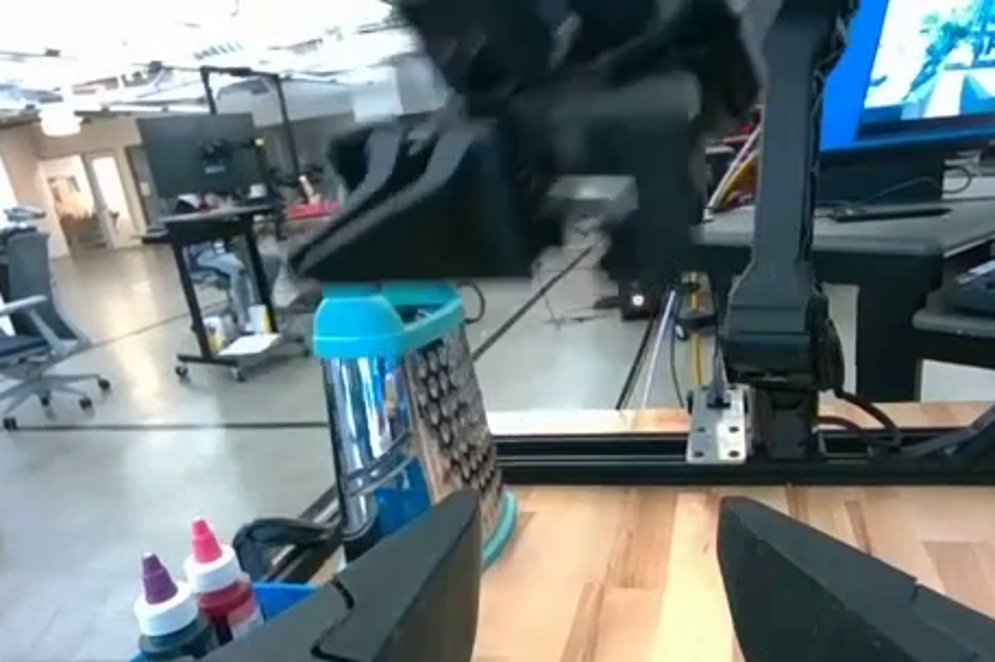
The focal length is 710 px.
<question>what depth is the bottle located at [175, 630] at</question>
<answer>14.1 inches</answer>
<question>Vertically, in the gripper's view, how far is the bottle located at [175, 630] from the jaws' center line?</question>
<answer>down by 7.0 inches</answer>
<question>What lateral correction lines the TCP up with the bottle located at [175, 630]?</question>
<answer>left by 7.7 inches</answer>
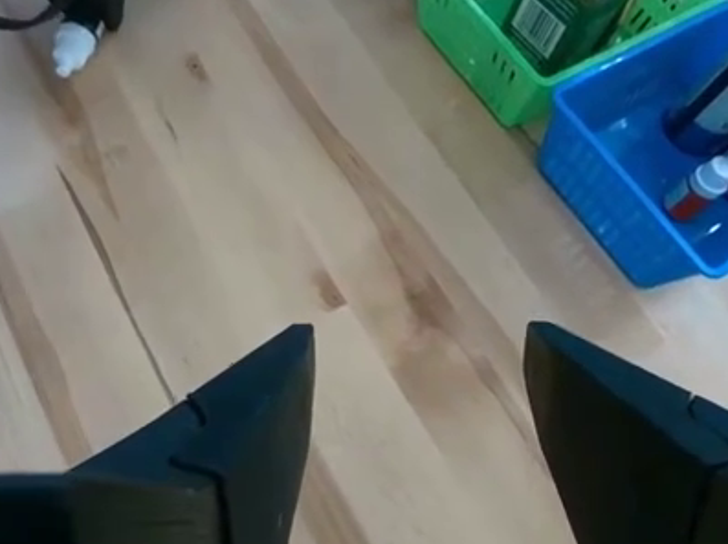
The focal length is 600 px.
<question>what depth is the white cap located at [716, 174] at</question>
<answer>11.7 inches</answer>
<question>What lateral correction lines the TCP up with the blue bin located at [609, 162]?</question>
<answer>right by 3.7 inches</answer>
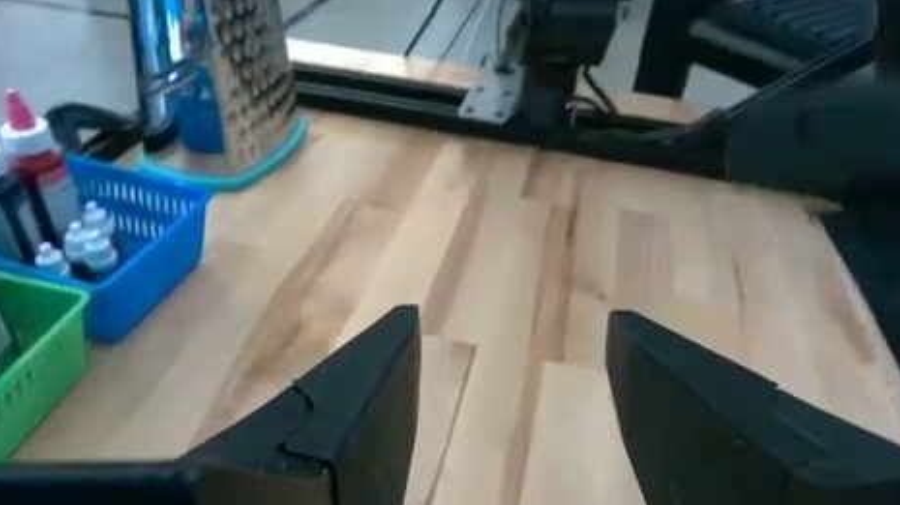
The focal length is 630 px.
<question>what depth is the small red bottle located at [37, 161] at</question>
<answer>16.1 inches</answer>
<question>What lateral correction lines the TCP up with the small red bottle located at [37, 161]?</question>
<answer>left by 11.3 inches</answer>
